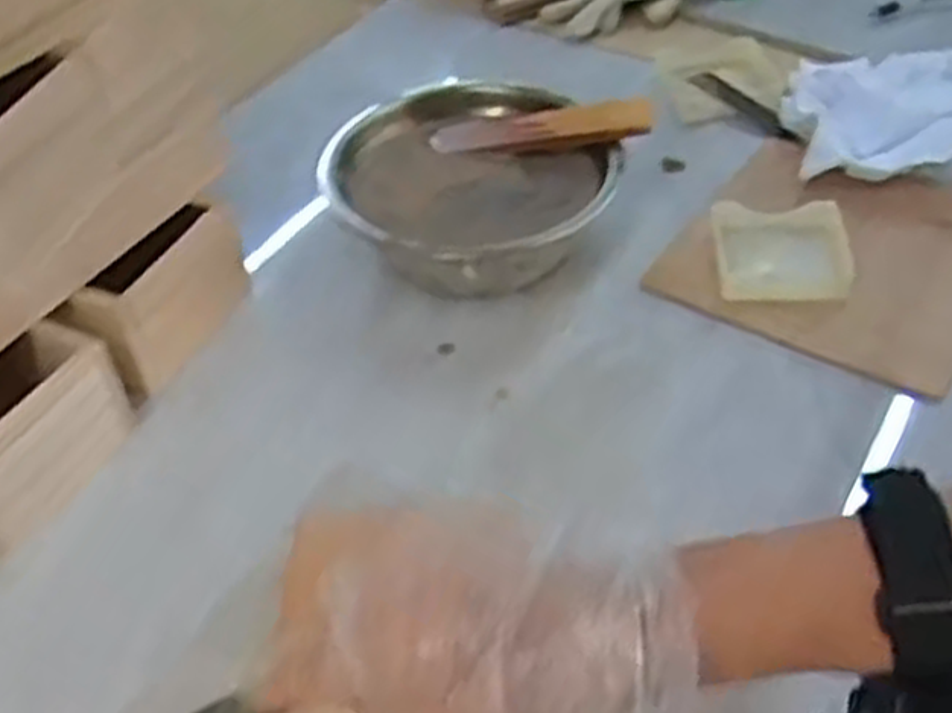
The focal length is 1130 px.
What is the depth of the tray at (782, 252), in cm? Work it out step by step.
Opposite edges: (714, 250), (851, 250)
Physical span ≈ 8.2 cm
Span in the image = 851 - 714 = 137 px
Distance = focal length · physical span / span in the image = 1130 · 8.2 / 137 = 67.6 cm
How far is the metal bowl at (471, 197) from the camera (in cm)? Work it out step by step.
Opposite edges: (316, 166), (624, 166)
Physical span ≈ 18.6 cm
Span in the image = 624 - 316 = 308 px
Distance = focal length · physical span / span in the image = 1130 · 18.6 / 308 = 68.2 cm
